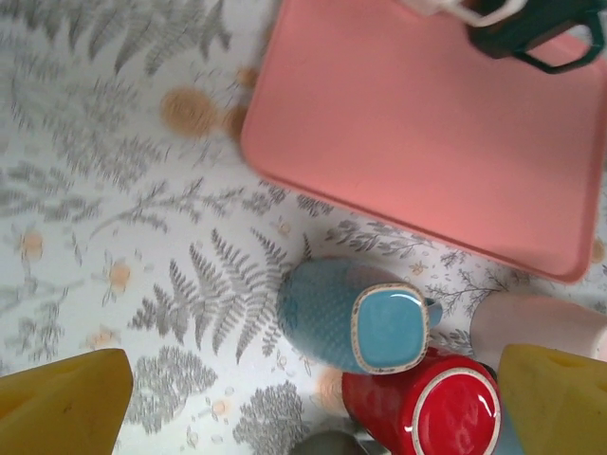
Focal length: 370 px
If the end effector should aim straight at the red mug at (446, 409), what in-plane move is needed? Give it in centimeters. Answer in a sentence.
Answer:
Before approaching the red mug at (446, 409), the arm must first move 8.7 cm to the right and 13.5 cm down.
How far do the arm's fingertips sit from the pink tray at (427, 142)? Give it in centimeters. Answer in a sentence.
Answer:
Measured at the fingertips, my distance to the pink tray is 29.6 cm.
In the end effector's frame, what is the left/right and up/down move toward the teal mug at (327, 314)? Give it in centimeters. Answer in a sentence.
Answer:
The gripper should go 1.0 cm to the right and 6.8 cm down.
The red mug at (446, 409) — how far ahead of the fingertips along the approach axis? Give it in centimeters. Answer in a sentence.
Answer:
Ignoring sideways offset, the red mug at (446, 409) is ahead of the fingertips along the gripper's pointing direction by 9.2 cm.
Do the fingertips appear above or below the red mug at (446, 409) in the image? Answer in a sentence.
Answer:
The fingertips appear above the red mug at (446, 409) in the image.
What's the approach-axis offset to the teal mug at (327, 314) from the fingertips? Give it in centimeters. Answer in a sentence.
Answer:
The approach-axis offset between the TCP and the teal mug at (327, 314) is 10.3 cm.
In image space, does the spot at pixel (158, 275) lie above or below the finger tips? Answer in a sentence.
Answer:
In the camera image, the spot at pixel (158, 275) is above the finger tips.
